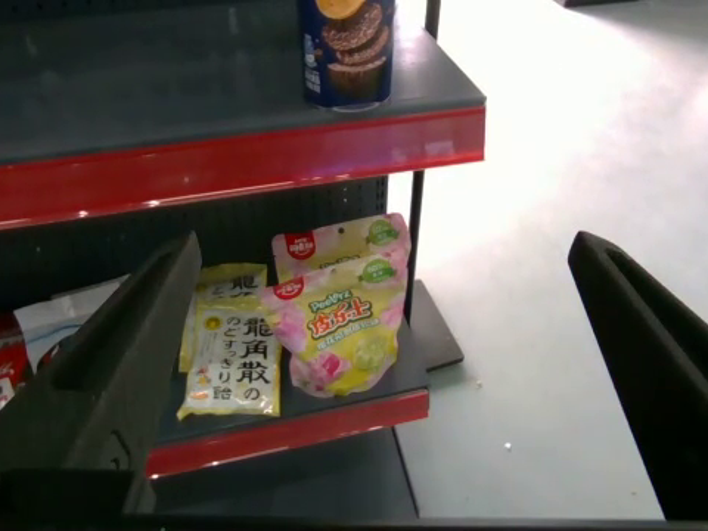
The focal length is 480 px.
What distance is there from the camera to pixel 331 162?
14.10 inches

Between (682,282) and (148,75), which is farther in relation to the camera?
(682,282)

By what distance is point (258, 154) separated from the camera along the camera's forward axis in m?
0.343

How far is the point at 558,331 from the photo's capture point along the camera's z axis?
1461 mm

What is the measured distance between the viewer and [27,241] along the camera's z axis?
0.731 m

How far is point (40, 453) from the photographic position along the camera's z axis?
0.213ft

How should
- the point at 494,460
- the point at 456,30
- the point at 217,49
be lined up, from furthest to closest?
the point at 456,30, the point at 494,460, the point at 217,49

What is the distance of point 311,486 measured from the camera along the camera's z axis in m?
1.020

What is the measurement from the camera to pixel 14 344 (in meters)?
0.674

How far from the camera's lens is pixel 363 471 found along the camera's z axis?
3.478ft

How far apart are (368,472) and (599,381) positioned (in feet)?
2.371

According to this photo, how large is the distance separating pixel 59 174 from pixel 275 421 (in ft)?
1.455

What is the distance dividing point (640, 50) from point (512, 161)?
1467 mm

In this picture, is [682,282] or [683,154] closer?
[682,282]

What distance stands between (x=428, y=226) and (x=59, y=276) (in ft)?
4.094

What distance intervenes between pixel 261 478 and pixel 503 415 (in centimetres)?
64.8

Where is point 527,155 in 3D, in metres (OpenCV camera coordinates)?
(0.741, -0.470, 2.072)

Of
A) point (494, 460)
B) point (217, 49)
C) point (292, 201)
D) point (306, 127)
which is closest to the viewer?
point (306, 127)

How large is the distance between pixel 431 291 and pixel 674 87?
1.967m

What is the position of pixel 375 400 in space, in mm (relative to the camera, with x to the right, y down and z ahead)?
(30, 193, 684)

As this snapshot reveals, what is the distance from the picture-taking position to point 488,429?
49.05 inches

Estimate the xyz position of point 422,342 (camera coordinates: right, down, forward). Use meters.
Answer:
(0.197, 0.227, 1.401)

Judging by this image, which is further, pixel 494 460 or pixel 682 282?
pixel 682 282
